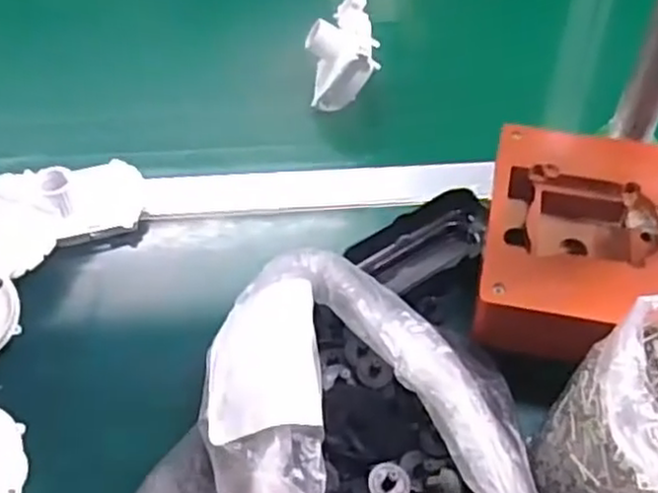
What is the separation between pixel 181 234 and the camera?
51.9 centimetres

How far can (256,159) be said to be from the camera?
2046mm

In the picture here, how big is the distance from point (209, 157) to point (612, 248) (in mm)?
1718

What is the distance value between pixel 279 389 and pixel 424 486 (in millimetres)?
86

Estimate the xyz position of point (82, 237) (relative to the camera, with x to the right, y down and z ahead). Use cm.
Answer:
(-16.6, -0.6, 50.2)

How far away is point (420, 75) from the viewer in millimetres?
1553

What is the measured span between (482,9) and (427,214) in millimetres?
1040

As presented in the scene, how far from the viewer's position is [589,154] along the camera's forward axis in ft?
1.556

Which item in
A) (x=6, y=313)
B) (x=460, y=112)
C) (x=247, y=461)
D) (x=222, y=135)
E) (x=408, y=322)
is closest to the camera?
(x=247, y=461)

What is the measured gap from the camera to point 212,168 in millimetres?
2072

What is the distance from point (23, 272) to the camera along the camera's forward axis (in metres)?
0.467

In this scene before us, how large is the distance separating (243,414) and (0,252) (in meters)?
0.211

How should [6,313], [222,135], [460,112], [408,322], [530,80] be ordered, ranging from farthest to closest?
[222,135]
[460,112]
[530,80]
[6,313]
[408,322]

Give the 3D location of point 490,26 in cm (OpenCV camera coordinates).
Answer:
(31.5, -43.0, 141.6)

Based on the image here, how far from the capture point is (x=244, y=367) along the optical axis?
363mm

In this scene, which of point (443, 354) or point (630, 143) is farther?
point (630, 143)

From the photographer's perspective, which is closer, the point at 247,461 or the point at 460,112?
the point at 247,461

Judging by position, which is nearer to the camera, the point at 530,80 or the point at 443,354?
the point at 443,354

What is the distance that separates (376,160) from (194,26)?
2.098ft

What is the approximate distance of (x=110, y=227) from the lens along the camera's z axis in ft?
1.673

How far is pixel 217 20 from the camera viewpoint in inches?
76.76

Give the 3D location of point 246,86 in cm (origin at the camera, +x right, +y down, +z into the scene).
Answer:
(-22.8, -44.2, 202.7)

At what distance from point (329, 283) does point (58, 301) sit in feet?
0.633
